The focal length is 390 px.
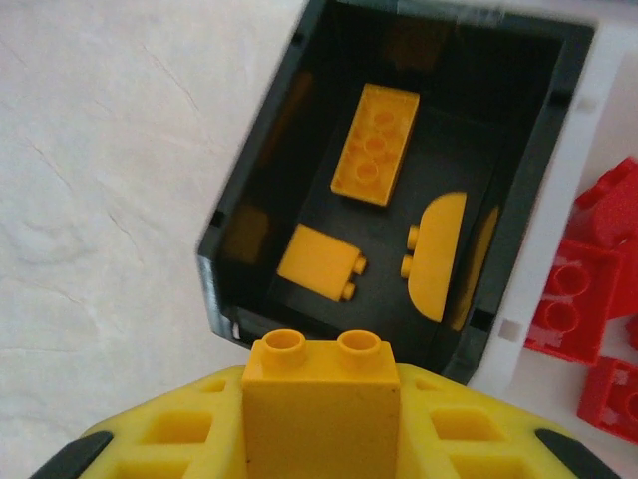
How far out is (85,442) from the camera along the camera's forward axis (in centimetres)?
6.0

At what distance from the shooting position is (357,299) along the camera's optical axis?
0.224 meters

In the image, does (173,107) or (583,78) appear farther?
(173,107)

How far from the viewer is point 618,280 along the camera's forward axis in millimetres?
169

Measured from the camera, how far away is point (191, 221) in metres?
0.261

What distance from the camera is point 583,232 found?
18.4 centimetres

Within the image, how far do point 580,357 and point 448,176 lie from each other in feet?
0.365

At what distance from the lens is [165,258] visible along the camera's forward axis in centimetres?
26.0

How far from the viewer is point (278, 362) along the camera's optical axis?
0.254 ft

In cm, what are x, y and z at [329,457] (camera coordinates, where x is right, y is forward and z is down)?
(0.3, 7.8, 4.3)

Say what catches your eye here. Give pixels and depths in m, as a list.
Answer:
- black bin (240, 230): 0.181 m
- held yellow brick (321, 394): 0.074 m
- white bin (558, 170): 0.143 m

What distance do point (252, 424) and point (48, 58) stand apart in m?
0.371

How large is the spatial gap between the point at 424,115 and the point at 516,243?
117mm

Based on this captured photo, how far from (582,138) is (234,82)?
0.215m

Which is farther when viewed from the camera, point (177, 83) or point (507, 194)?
point (177, 83)

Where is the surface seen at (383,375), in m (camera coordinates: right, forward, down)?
(0.013, 0.075, 0.026)

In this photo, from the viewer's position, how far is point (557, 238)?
0.139m

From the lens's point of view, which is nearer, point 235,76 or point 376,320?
point 376,320
